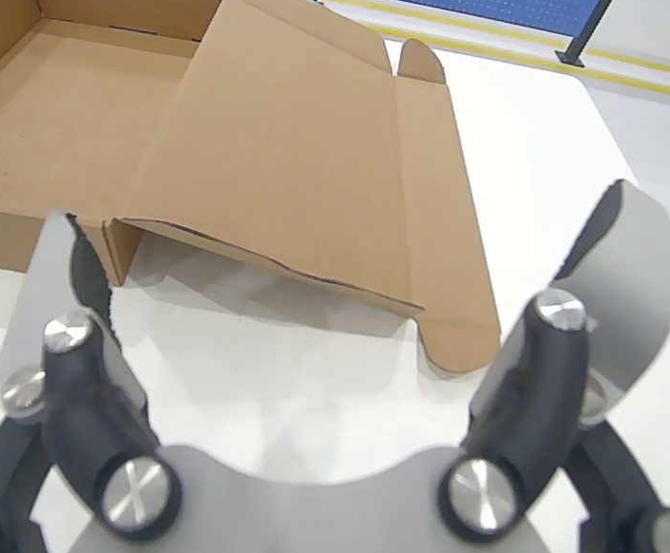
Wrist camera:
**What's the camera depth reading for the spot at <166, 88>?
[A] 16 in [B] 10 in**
[A] 16 in

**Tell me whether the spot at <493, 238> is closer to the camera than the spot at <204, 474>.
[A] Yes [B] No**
[B] No

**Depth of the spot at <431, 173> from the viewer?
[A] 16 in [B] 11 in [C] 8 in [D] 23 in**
[A] 16 in

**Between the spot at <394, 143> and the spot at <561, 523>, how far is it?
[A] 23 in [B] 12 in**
[B] 12 in

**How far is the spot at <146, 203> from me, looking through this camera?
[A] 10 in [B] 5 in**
[A] 10 in

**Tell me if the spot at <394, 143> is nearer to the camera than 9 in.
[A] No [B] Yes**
[A] No

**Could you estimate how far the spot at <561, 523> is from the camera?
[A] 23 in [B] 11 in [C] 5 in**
[B] 11 in

